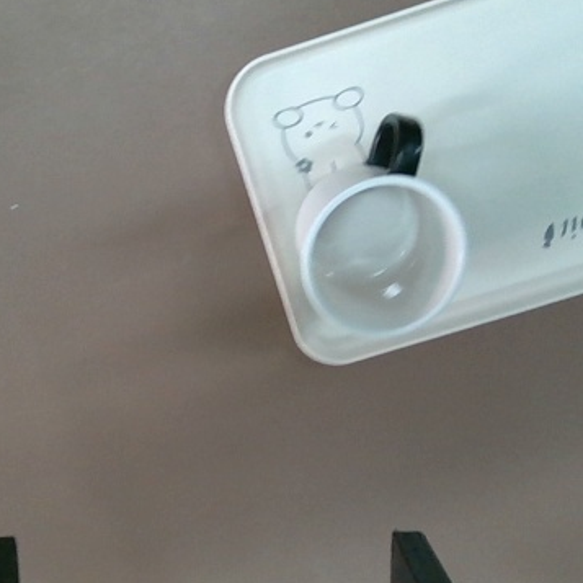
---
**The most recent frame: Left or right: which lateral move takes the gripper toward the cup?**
right

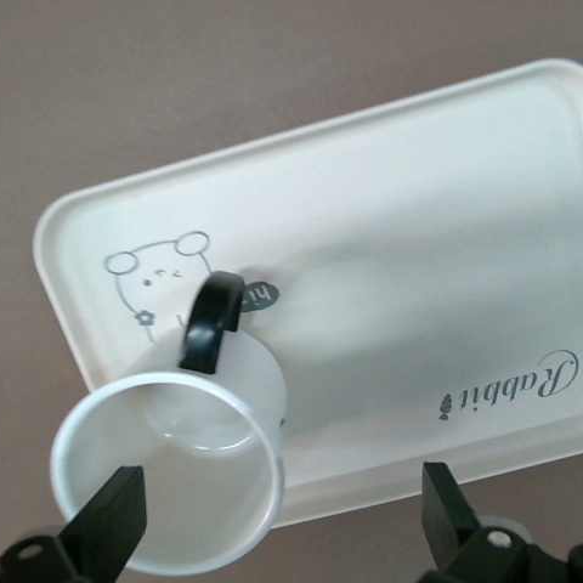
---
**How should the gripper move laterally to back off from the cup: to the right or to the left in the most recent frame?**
right

